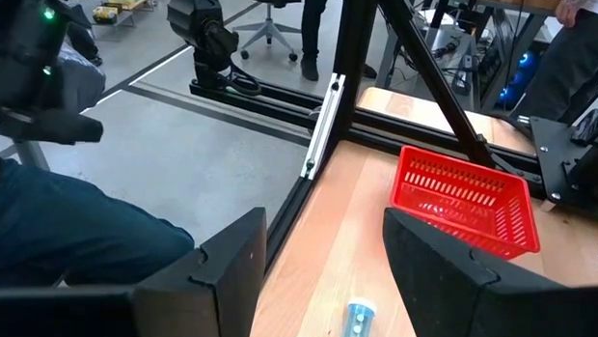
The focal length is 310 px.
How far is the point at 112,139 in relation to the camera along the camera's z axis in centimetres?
175.6

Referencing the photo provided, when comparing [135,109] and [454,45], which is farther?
[454,45]

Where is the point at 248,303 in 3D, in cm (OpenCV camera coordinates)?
(-1.3, 3.5, 8.1)

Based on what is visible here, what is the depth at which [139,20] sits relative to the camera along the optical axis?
9.867 feet

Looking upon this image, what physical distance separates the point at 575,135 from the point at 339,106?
39.0 centimetres

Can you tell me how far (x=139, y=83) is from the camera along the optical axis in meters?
2.190

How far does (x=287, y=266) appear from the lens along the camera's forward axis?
1.123 ft

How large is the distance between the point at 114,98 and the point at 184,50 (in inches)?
31.59

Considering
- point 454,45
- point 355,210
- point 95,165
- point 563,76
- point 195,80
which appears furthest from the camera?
point 454,45

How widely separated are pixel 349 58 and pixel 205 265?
399mm

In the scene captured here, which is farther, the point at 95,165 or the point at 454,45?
the point at 454,45

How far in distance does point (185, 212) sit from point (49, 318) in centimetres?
147.8

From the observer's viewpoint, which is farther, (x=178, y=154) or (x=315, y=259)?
(x=178, y=154)

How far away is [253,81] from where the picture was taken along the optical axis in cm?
57.5

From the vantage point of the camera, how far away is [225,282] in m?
0.064

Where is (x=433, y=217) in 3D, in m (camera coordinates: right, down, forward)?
(0.147, 0.054, 0.341)

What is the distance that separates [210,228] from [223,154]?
479 mm

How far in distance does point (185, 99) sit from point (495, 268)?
2206 millimetres

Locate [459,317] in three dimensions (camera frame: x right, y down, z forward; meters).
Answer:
(0.034, 0.031, 0.065)

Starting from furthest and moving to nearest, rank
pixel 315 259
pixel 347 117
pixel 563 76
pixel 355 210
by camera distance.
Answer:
pixel 563 76 → pixel 347 117 → pixel 355 210 → pixel 315 259

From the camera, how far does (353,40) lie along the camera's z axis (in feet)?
1.317

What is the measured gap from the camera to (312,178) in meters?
0.436

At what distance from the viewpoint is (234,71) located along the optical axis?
57.3 centimetres
